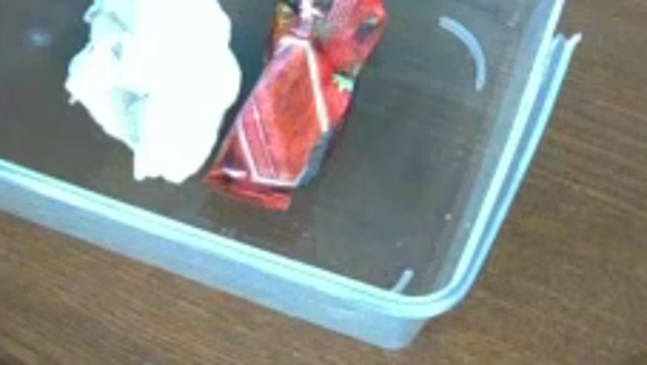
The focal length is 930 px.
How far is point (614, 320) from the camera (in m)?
0.379
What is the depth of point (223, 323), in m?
0.384
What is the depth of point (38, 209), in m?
0.357
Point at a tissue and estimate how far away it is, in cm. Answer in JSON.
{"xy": [152, 75], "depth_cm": 37.3}
